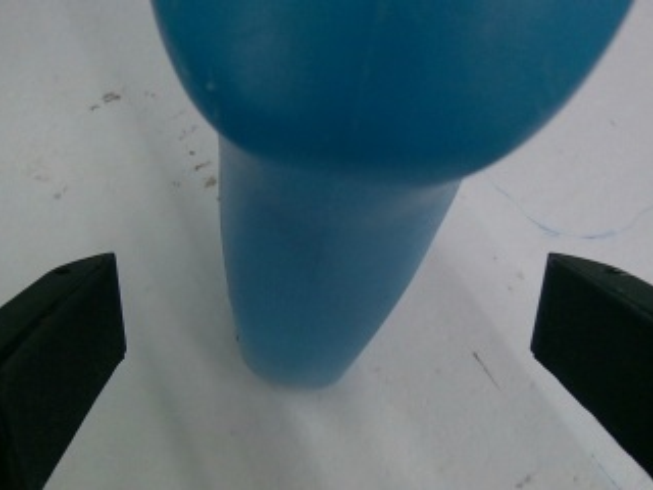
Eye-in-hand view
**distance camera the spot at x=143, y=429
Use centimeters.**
15.4cm

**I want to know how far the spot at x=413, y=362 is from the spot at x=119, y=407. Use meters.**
0.112m

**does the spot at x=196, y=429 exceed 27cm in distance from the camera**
nope

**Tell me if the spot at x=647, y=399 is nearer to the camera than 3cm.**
nope

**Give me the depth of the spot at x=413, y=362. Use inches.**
6.9in

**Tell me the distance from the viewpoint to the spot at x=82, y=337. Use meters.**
0.074m

